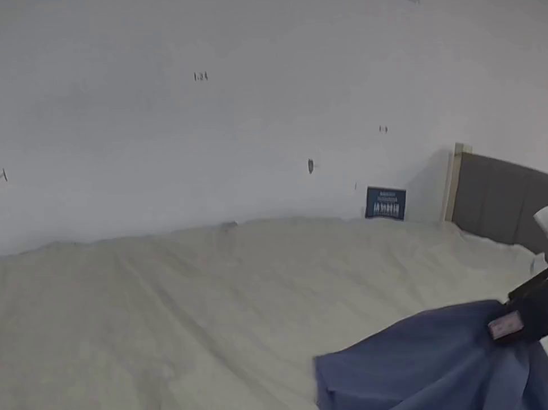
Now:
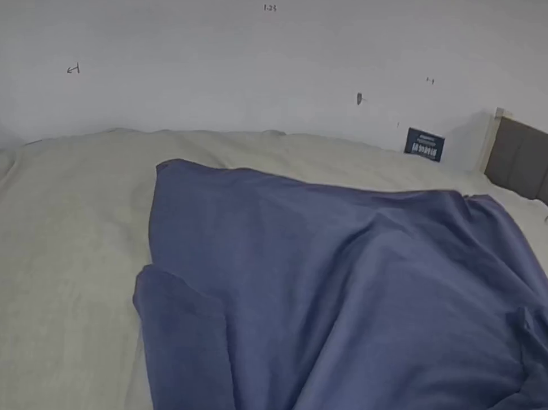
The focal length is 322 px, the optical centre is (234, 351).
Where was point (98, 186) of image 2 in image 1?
[14, 384]
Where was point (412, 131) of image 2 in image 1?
[371, 190]
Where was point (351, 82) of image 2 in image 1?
[298, 147]
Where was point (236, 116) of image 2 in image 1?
[180, 210]
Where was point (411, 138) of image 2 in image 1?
[371, 198]
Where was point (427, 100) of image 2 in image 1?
[383, 153]
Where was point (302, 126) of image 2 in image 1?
[253, 209]
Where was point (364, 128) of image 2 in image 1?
[319, 199]
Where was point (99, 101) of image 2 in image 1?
[31, 211]
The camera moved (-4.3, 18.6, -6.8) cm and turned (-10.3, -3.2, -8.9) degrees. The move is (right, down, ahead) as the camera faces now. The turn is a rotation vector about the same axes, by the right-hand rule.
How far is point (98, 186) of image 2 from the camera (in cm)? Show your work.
In image 1: (14, 384)
Lens distortion: too large to triangulate
Estimated depth ≈ 41.3 cm
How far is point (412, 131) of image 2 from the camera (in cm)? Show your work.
In image 1: (371, 190)
Lens distortion: too large to triangulate
Estimated depth ≈ 90.3 cm
